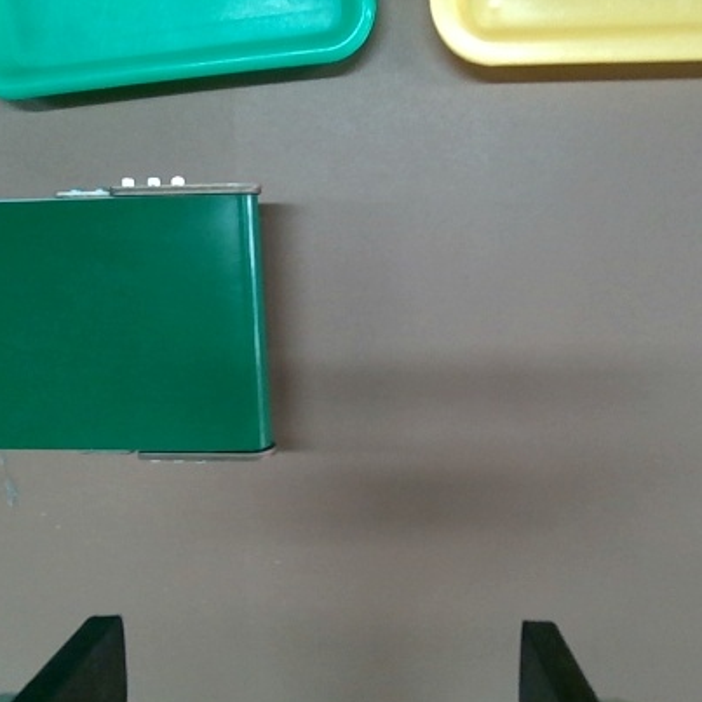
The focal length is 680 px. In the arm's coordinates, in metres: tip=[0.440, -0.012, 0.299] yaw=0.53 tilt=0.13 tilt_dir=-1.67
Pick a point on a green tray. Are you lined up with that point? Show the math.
Green tray: pixel (39, 33)
Going straight down, the gripper lands at: (387, 381)
Error right in the picture ≈ -0.219 m
Error up in the picture ≈ 0.224 m
Picture right, in the arm's axes = (cos(yaw), sin(yaw)) = (cos(0.53), sin(0.53)) = (0.863, 0.506)
Picture up, in the arm's axes = (-sin(yaw), cos(yaw)) = (-0.506, 0.863)
Move = error right * picture right + error up * picture up = -0.219 * (0.863, 0.506) + 0.224 * (-0.506, 0.863) = (-0.302, 0.082) m
Goal = tip + move = (0.440, -0.012) + (-0.302, 0.082) = (0.138, 0.070) m
Length of the move = sqrt((-0.302)^2 + 0.082^2) = 0.313 m
Lined up (within 0.02 m)? 0.313 >= 0.02, so no
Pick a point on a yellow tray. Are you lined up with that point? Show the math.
Yellow tray: pixel (495, 16)
Going straight down, the gripper lands at: (387, 381)
Error right in the picture ≈ 0.066 m
Error up in the picture ≈ 0.225 m
Picture right, in the arm's axes = (cos(yaw), sin(yaw)) = (cos(0.53), sin(0.53)) = (0.863, 0.506)
Picture up, in the arm's axes = (-sin(yaw), cos(yaw)) = (-0.506, 0.863)
Move = error right * picture right + error up * picture up = 0.066 * (0.863, 0.506) + 0.225 * (-0.506, 0.863) = (-0.057, 0.228) m
Goal = tip + move = (0.440, -0.012) + (-0.057, 0.228) = (0.383, 0.216) m
Length of the move = sqrt((-0.057)^2 + 0.228^2) = 0.235 m
Lined up (within 0.02 m)? 0.235 >= 0.02, so no
